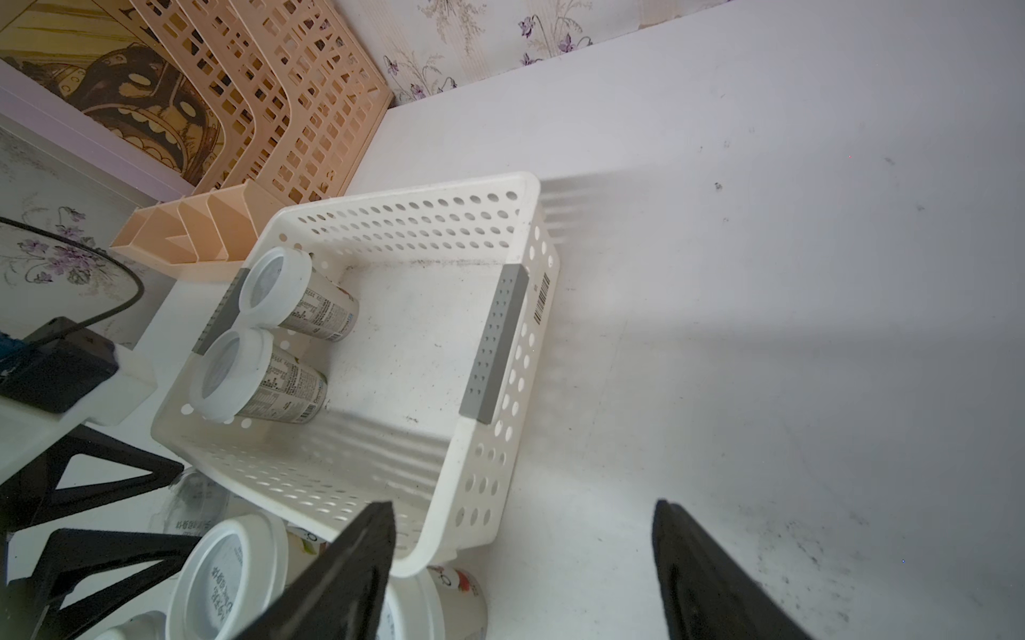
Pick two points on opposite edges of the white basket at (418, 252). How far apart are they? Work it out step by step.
Physical span ≈ 22.0 cm
Edge pixels: (300, 526), (478, 179)
Apparent span = √((478 - 300)² + (526 - 179)²) = 390 px
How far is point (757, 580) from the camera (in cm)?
16.7
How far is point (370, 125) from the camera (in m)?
0.531
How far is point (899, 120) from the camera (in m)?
0.230
